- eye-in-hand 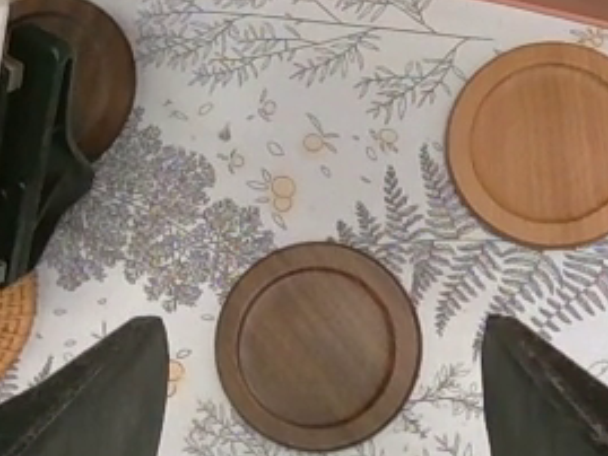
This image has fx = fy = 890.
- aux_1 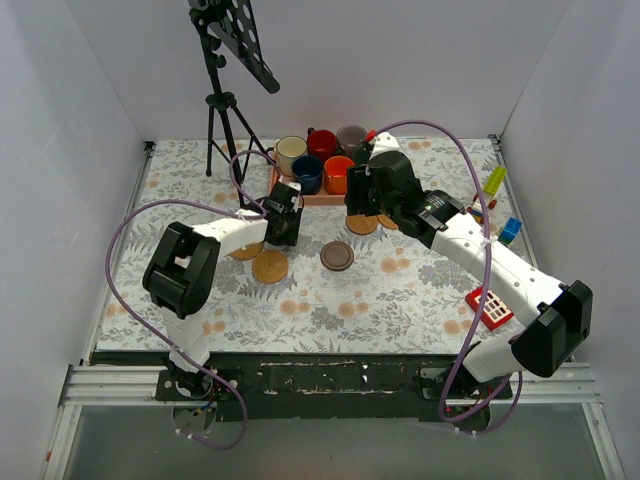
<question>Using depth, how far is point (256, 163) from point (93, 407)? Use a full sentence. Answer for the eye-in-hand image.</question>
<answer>In the real scene, point (256, 163) and point (93, 407) are separated by 30.4 centimetres, point to point.</answer>
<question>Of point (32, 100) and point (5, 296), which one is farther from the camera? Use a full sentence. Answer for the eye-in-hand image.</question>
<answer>Depth comparison of point (5, 296) and point (32, 100): the farther is point (5, 296).</answer>
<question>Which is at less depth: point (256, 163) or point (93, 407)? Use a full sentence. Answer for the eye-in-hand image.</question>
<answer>Between point (256, 163) and point (93, 407), the one that comes first in depth is point (93, 407).</answer>
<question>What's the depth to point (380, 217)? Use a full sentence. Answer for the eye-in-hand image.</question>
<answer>The camera depth at point (380, 217) is 39.2 centimetres.</answer>
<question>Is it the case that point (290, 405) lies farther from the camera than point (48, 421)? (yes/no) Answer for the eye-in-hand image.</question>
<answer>Yes.</answer>
